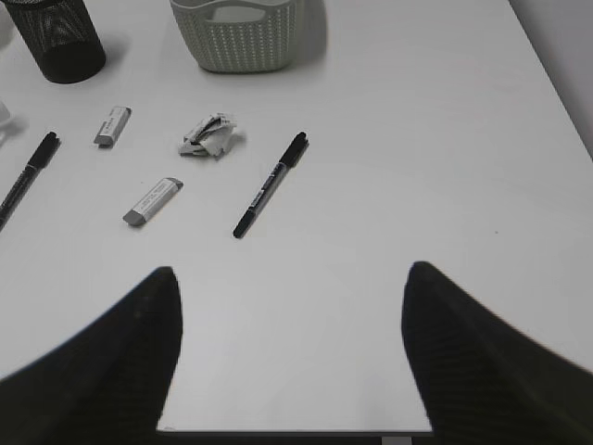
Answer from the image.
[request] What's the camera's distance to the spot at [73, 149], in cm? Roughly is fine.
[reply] Approximately 48 centimeters.
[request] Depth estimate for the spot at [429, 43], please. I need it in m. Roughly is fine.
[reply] Approximately 0.57 meters.
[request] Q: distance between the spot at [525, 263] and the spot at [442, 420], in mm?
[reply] Somewhere around 322 millimeters.
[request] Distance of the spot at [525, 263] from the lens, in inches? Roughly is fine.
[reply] It's roughly 15 inches from the lens.
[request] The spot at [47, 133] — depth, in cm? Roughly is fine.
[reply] The spot at [47, 133] sits about 48 centimeters away.
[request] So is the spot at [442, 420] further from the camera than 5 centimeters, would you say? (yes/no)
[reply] Yes
